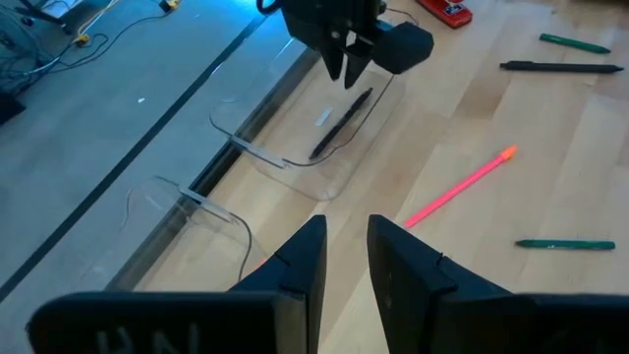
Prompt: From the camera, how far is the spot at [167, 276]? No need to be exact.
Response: 40cm

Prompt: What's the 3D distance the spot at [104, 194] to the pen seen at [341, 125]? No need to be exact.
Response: 174cm

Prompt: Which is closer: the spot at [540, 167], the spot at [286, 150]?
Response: the spot at [540, 167]

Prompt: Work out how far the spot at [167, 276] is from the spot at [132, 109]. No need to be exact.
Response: 200cm

